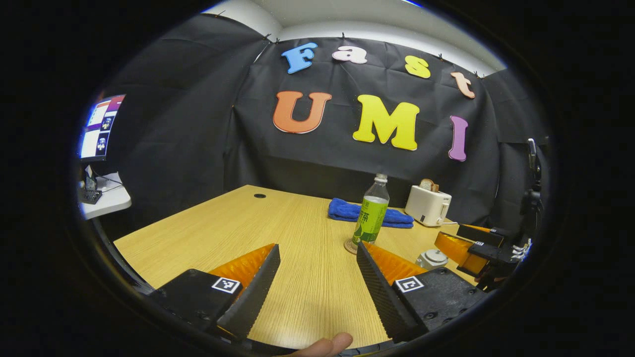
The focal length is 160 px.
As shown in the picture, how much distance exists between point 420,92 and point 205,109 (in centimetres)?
116.7

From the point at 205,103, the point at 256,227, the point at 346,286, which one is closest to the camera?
the point at 346,286

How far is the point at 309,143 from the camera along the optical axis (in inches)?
28.54

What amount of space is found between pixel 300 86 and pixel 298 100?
0.377 ft

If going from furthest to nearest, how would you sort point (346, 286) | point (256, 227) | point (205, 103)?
point (205, 103), point (256, 227), point (346, 286)

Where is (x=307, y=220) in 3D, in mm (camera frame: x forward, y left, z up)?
(473, 29, -136)

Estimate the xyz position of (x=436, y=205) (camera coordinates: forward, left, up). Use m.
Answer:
(0.474, -0.459, -0.105)

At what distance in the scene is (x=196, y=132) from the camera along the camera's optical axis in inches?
21.45

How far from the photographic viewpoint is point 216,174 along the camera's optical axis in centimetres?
69.3

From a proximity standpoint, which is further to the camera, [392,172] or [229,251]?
[392,172]

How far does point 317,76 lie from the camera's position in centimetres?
71.1

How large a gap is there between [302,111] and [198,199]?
0.715 metres

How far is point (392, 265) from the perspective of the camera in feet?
0.302

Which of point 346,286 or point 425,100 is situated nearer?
point 346,286

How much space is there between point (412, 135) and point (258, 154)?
785 millimetres

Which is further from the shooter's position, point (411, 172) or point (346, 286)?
point (411, 172)

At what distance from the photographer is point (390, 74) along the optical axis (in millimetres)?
650

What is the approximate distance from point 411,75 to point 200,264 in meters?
1.275

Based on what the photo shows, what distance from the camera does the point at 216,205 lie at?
441 millimetres

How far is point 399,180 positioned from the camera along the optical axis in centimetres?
69.7

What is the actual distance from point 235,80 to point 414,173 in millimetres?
1145

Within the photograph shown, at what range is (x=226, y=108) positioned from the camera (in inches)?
26.29

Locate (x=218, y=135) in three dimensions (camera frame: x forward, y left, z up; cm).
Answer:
(66.2, 50.2, 26.4)
